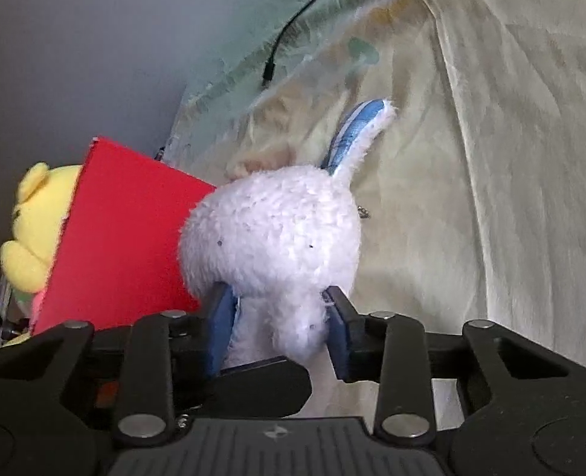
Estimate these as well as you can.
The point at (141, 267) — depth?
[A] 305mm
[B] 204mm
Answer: A
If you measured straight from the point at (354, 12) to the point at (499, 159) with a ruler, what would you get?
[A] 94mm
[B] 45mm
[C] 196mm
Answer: C
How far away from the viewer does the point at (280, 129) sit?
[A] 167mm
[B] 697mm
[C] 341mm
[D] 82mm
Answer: C
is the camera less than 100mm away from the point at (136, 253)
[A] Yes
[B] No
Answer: B
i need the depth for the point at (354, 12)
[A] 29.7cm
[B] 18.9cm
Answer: A
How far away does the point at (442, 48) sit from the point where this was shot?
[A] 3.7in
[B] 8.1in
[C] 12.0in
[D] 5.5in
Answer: B
